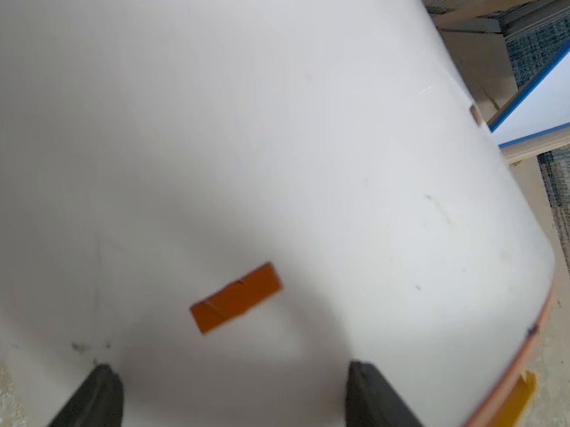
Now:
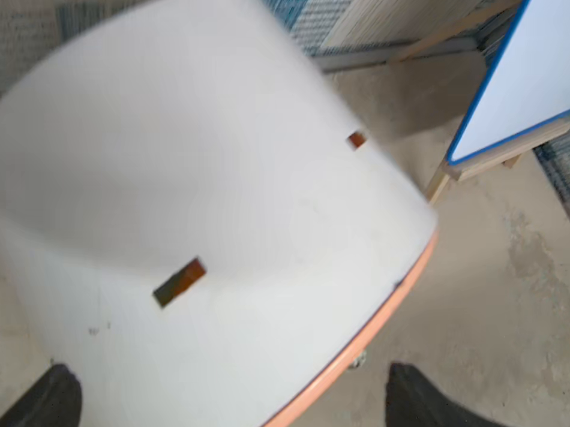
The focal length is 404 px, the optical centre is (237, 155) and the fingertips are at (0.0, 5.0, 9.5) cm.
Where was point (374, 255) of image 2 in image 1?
[505, 286]
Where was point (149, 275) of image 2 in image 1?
[188, 278]
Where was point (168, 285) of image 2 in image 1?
[219, 299]
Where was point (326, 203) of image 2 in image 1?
[444, 198]
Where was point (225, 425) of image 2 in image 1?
out of view
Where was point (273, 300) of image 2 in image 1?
[381, 344]
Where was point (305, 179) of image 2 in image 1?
[420, 158]
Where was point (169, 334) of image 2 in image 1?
[212, 372]
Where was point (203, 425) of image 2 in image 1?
out of view
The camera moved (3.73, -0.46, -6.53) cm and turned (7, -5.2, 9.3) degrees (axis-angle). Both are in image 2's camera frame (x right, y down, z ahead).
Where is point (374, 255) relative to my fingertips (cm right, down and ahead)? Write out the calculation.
Same point in image 1: (505, 286)
Lens distortion: small
With the camera's turn undone = (505, 286) rotated by (-7, 5.2, -9.3) degrees = (600, 300)
Shift in x = 600 - 374 = 226 px
Pixels from centre = 600 - 237 = 363 px
Depth = (focal length · move right - pixels from centre · move ahead) / shift = (404 · 3.73 - 363 · (-6.53)) / 226 = (1506.92 - (-2370.39)) / 226 = 3877.31 / 226 = 17.2 cm
Right of the camera ≈ 5.9 cm
Down from the camera ≈ 4.0 cm
From the fingertips = (right, down, depth) - fingertips = (5.9, 4.0, 17.2) - (0.0, 5.0, 9.5) = (5.9, -1.0, 7.7) cm
Would closing now pinch that exact spot? no
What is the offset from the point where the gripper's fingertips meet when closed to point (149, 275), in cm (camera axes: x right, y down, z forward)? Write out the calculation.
Same point in image 1: (188, 278)
Lens distortion: small
With the camera's turn undone = (188, 278) rotated by (-7, 5.2, -9.3) degrees = (249, 337)
Shift in x = 249 - 149 = 100 px
Pixels from centre = 249 - 237 = 12 px
Depth = (focal length · move right - pixels from centre · move ahead) / shift = (404 · 3.73 - 12 · (-6.53)) / 100 = (1506.92 - (-78.36)) / 100 = 1585.28 / 100 = 15.9 cm
Right of the camera ≈ -3.4 cm
Down from the camera ≈ 4.4 cm
From the fingertips = (right, down, depth) - fingertips = (-3.4, 4.4, 15.9) - (0.0, 5.0, 9.5) = (-3.4, -0.6, 6.4) cm
Would closing now pinch that exact spot? no
